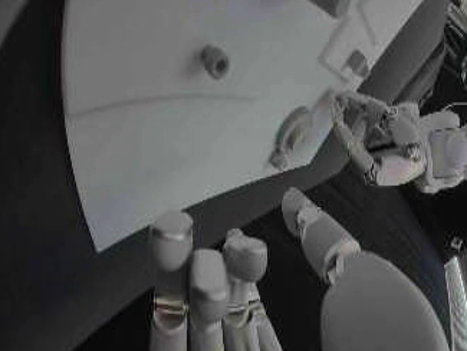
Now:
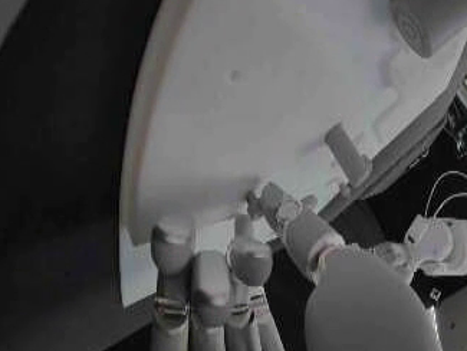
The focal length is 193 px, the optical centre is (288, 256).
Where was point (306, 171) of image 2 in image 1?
[288, 61]
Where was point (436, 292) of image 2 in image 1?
[457, 241]
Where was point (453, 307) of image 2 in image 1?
out of view
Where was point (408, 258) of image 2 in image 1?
[427, 176]
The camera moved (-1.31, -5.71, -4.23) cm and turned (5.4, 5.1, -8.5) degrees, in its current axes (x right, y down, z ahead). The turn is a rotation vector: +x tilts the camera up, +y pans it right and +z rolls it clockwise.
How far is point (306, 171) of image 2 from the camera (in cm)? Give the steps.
Same point in image 1: (288, 61)
Lens distortion: too large to triangulate
Estimated depth ≈ 20.2 cm
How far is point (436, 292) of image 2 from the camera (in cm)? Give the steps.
Same point in image 1: (457, 241)
Lens distortion: too large to triangulate
Estimated depth ≈ 274.9 cm
